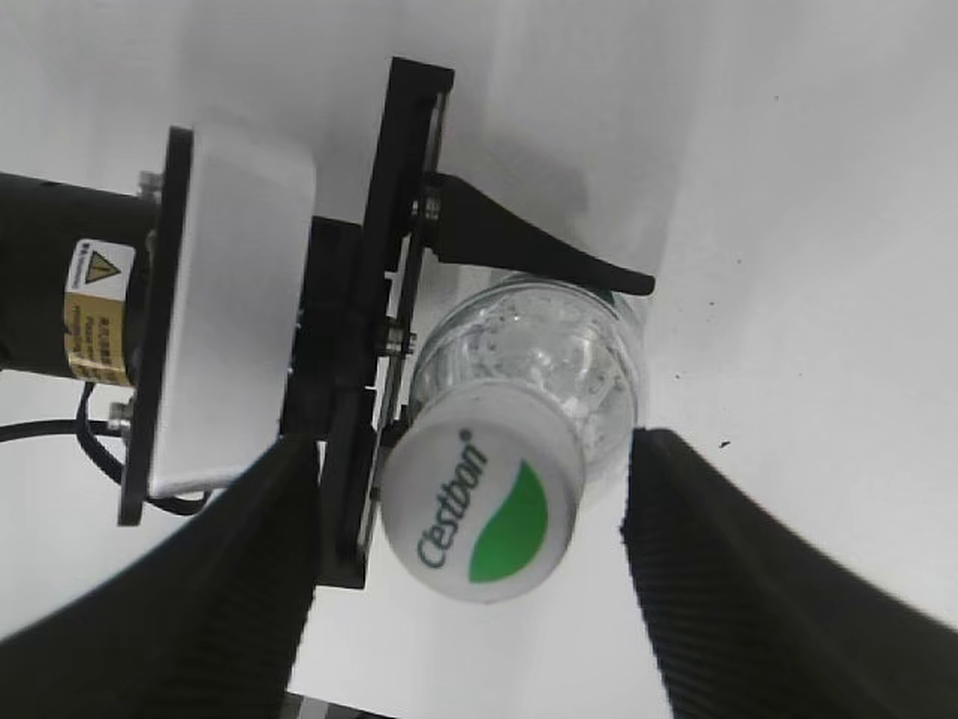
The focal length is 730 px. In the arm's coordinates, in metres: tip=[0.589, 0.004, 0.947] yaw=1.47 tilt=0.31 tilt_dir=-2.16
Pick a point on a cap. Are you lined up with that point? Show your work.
Cap: at (482, 504)
Going straight down, the gripper lands at: (475, 486)
Offset right in the image: about 0.004 m
Offset up in the image: about 0.002 m
Image right, in the arm's axes = (cos(yaw), sin(yaw)) = (cos(1.47), sin(1.47)) = (0.101, 0.995)
Image up, in the arm's axes = (-sin(yaw), cos(yaw)) = (-0.995, 0.101)
Move = offset right * image right + offset up * image up = 0.004 * (0.101, 0.995) + 0.002 * (-0.995, 0.101) = (-0.002, 0.004) m
Goal = tip + move = (0.589, 0.004) + (-0.002, 0.004) = (0.587, 0.008) m
Length of the move = sqrt((-0.002)^2 + 0.004^2) = 0.004 m
Lined up (within 0.02 m)? 0.004 < 0.02, so yes
